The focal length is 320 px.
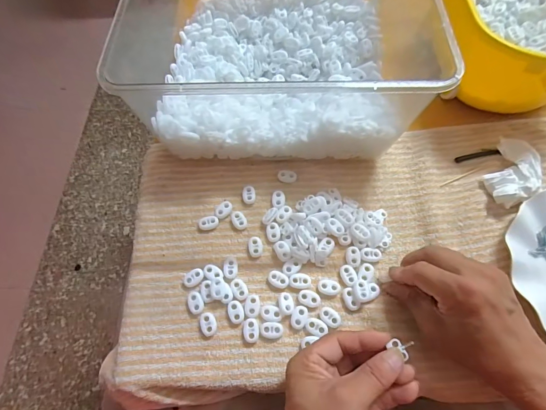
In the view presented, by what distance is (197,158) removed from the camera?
0.375m

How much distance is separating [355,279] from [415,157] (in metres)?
0.176

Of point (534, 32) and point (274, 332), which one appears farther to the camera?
point (534, 32)

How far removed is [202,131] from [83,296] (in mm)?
711

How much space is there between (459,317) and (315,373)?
12.2cm

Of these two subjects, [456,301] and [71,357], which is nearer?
[456,301]

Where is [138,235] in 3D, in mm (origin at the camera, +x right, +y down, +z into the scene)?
(-153, 35, 360)

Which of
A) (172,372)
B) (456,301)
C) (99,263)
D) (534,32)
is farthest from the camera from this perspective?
(99,263)

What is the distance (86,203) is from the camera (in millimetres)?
937

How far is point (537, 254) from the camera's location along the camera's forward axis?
0.343m

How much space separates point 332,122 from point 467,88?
0.669ft

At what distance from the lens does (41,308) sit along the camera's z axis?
80.5 centimetres

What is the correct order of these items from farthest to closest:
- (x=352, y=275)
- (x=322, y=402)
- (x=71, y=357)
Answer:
(x=71, y=357) → (x=352, y=275) → (x=322, y=402)

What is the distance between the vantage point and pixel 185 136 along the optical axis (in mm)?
340

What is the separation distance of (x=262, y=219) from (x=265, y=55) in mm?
224

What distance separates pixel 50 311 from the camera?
801mm

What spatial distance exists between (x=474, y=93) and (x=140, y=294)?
0.453m

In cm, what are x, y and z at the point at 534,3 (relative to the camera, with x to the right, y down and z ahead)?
(33.5, -25.9, 42.7)

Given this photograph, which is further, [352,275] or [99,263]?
[99,263]

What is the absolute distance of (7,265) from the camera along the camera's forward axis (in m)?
1.211

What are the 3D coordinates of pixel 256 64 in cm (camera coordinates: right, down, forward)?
(-2.2, -18.6, 42.7)

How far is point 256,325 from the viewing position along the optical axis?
0.313m

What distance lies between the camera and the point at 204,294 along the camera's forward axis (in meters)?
0.327
